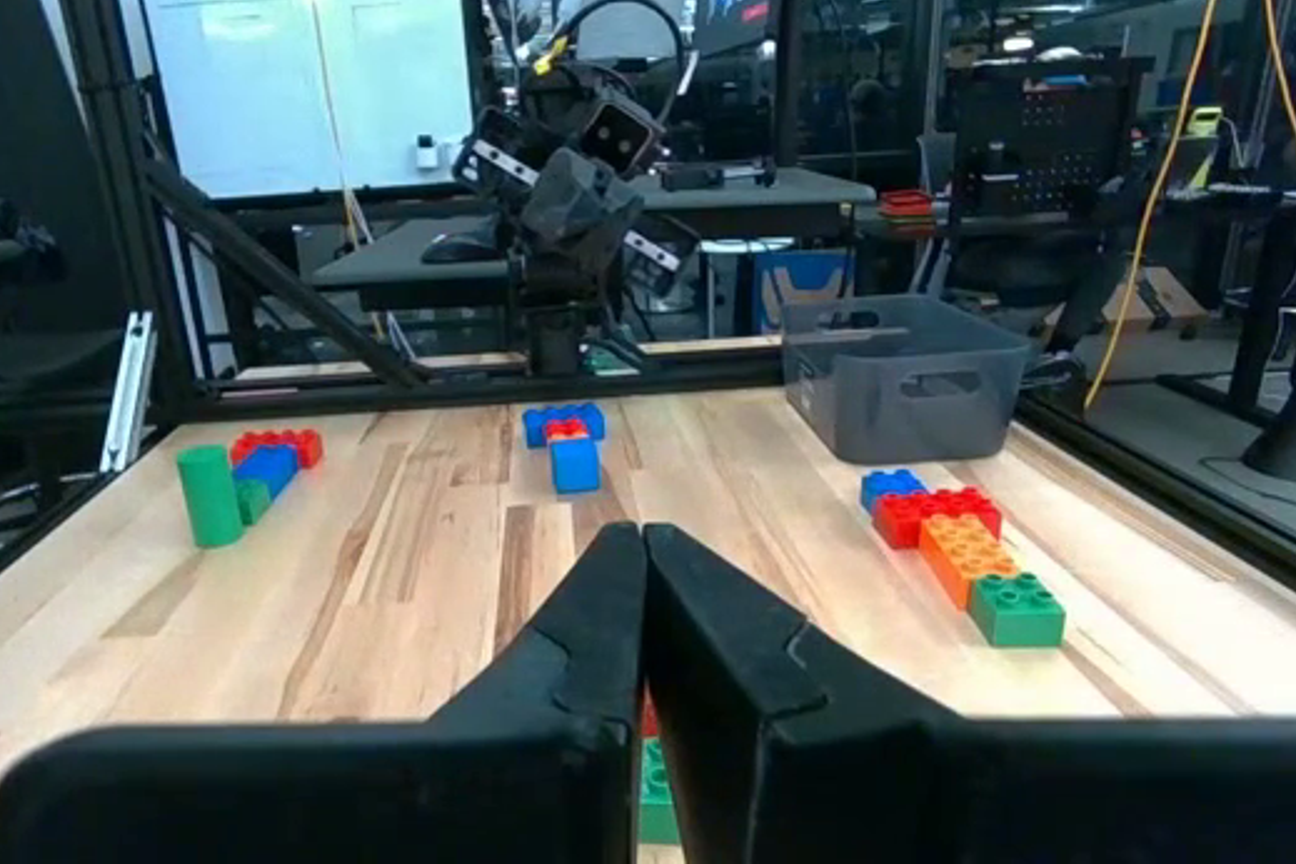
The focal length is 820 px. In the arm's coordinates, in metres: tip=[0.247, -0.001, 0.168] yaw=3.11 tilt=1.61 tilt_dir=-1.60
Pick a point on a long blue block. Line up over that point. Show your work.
Long blue block: pixel (887, 480)
Going straight down, the gripper lands: below the picture
Error right in the picture ≈ 0.180 m
Error up in the picture ≈ 0.381 m
Picture right, in the arm's axes = (cos(yaw), sin(yaw)) = (cos(3.11), sin(3.11)) = (-1.000, 0.032)
Picture up, in the arm's axes = (-sin(yaw), cos(yaw)) = (-0.032, -1.000)
Move = error right × picture right + error up × picture up = 0.180 × (-1.000, 0.032) + 0.381 × (-0.032, -1.000) = (-0.192, -0.375) m
New position = tip + move = (0.247, -0.001) + (-0.192, -0.375) = (0.055, -0.376) m
Length of the move = √((-0.192)² + (-0.375)²) = 0.421 m
Lined up to begin with (within 0.02 m)? 0.421 ≥ 0.02, so no
